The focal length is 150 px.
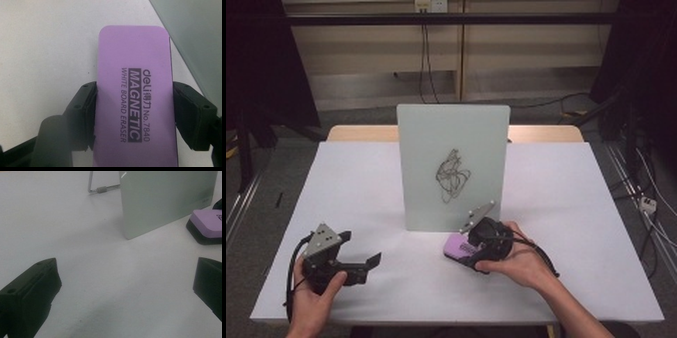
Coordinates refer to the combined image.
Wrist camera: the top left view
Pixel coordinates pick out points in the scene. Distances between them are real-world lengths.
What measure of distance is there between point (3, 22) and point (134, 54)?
13.3 centimetres

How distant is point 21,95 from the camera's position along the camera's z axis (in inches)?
5.06

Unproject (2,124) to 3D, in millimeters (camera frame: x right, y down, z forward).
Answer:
(-85, 32, 124)

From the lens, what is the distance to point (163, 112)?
0.079 meters

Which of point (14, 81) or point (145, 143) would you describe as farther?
point (14, 81)

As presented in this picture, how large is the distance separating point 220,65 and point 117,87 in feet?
0.260

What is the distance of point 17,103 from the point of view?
12.7 cm

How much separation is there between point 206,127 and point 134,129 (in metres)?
0.034

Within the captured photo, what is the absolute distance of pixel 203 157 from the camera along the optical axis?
110 mm

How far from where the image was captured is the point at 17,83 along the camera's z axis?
0.430 ft

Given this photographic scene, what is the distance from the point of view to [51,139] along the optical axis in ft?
0.186

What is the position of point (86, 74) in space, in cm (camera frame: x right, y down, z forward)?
(-2.1, -0.8, 13.1)

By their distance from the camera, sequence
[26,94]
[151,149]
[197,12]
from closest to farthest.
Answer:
[151,149], [197,12], [26,94]

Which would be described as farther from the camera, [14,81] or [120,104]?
[14,81]

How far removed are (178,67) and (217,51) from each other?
32mm

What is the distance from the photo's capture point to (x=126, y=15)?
0.142 meters

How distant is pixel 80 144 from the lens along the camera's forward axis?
2.87 inches
